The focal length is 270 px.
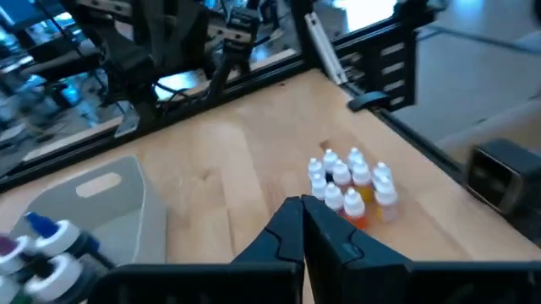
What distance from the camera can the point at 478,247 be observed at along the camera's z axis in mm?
214

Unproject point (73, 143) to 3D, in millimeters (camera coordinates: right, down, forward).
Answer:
(-455, -27, 619)

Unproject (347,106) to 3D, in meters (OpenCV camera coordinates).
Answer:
(0.115, -0.074, 0.423)

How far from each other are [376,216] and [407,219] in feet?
0.087

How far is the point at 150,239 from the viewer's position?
0.279 m

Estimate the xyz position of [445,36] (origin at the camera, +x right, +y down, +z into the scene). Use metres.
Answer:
(1.358, -0.932, 2.135)

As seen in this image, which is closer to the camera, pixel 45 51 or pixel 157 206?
pixel 157 206

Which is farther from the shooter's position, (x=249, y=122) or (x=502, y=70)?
(x=502, y=70)

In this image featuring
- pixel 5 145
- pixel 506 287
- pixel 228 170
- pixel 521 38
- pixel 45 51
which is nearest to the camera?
pixel 506 287

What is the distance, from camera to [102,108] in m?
2.963

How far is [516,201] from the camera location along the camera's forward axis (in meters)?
0.205

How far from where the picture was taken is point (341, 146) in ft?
1.169

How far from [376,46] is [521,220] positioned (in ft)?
1.465

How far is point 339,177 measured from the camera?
0.879 ft

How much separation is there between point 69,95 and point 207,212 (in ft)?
13.828

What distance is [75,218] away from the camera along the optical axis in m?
0.348

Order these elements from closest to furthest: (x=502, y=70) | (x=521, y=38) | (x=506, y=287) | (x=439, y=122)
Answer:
1. (x=506, y=287)
2. (x=439, y=122)
3. (x=502, y=70)
4. (x=521, y=38)

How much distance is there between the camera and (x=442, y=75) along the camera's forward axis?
5.647ft

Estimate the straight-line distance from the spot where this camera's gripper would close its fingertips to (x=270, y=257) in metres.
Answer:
0.050

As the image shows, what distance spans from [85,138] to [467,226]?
0.710m

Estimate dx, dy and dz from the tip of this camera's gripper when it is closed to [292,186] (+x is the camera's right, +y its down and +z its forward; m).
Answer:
(0.013, 0.018, 0.218)

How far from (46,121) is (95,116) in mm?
1303

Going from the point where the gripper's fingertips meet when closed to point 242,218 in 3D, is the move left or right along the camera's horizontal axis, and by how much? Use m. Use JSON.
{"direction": "left", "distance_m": 0.045}

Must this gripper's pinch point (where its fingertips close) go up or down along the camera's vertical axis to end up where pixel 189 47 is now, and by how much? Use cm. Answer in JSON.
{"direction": "up", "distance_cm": 13.9}

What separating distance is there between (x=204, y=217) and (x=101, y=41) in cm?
37.9

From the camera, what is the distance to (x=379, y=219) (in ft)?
0.846

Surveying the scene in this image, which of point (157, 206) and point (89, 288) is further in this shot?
point (157, 206)
